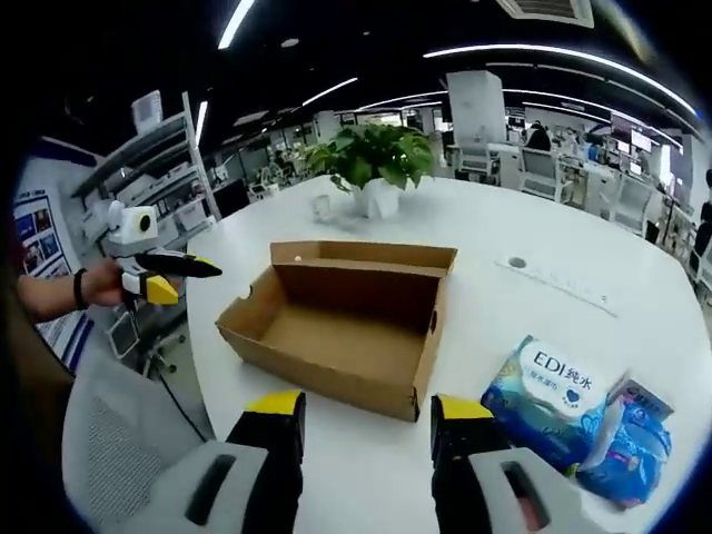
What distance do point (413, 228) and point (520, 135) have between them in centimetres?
554.0

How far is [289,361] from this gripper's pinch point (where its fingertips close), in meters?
0.145

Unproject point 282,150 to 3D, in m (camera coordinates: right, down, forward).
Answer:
(-2.157, -3.419, 4.884)

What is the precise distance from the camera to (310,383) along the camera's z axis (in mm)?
255

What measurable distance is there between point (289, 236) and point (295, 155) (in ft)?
17.513

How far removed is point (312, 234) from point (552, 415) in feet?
2.359

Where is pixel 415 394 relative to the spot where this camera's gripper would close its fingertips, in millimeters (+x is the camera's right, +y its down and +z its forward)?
(29, 36, 56)

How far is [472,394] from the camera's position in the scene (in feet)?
0.776

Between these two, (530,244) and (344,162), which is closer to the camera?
(530,244)

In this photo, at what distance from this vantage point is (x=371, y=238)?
60.2 centimetres

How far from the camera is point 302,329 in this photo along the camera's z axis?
36.9 centimetres

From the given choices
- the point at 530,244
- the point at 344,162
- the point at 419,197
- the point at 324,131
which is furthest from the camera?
the point at 324,131

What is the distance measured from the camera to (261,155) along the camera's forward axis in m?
4.708

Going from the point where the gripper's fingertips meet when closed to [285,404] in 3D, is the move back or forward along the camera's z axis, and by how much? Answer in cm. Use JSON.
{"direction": "back", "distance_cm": 3.8}

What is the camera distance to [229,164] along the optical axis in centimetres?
434.7

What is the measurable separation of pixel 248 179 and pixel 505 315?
604.9 cm

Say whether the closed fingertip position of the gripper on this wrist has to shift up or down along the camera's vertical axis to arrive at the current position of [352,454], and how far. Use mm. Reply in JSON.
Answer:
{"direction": "down", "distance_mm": 123}

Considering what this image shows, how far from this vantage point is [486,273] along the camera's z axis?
40.9 centimetres

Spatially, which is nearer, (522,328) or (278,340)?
(522,328)

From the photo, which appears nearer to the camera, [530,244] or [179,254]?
[179,254]

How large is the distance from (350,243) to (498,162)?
120.59 inches

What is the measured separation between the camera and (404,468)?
7.23 inches

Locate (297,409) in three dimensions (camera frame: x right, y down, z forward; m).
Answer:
(-0.030, 0.052, 0.087)

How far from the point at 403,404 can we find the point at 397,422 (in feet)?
0.156

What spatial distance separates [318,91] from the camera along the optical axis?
399.9cm

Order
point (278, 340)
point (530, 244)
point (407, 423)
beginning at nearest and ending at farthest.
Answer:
point (407, 423) < point (278, 340) < point (530, 244)

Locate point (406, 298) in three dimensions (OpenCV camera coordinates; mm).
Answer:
(53, 16, 321)
